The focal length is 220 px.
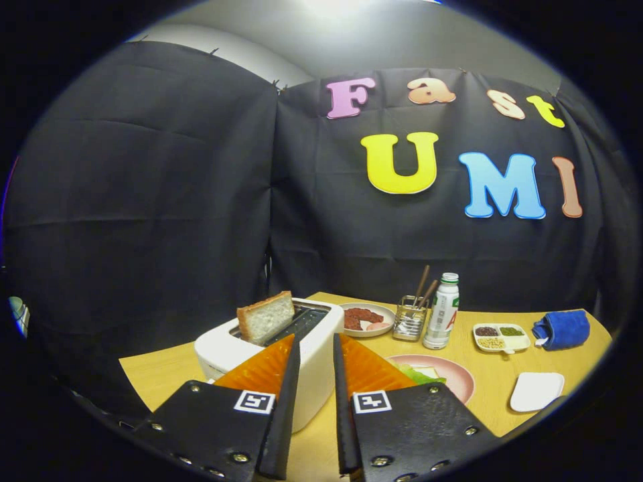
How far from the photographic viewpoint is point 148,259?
561mm

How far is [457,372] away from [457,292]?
20.0 cm

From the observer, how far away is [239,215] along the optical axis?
0.887 meters

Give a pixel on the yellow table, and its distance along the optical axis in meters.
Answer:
[169, 375], 0.258 meters

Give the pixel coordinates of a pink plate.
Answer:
(459, 383)

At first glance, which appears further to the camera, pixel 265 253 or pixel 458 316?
pixel 265 253

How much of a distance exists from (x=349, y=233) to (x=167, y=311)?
814mm

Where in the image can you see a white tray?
(536, 391)

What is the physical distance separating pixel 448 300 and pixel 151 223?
90.2cm

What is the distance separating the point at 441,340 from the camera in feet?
1.274

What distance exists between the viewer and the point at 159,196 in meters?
0.583

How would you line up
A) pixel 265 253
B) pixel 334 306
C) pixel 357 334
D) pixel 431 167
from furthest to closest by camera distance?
pixel 265 253, pixel 431 167, pixel 357 334, pixel 334 306

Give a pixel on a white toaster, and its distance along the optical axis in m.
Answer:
(216, 351), 0.153 m

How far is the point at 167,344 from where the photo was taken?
22.79 inches

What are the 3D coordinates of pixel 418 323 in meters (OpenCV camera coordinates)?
(0.243, 0.235, 0.466)

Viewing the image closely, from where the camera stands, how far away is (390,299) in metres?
0.804

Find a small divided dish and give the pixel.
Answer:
(499, 337)

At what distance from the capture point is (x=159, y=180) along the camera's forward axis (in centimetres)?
57.2

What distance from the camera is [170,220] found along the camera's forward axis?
0.631 metres

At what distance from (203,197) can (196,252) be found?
24.5cm

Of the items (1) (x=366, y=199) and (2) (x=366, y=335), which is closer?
(2) (x=366, y=335)

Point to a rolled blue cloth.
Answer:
[563, 329]

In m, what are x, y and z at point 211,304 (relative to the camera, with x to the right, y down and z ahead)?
(-0.454, 0.301, 0.773)
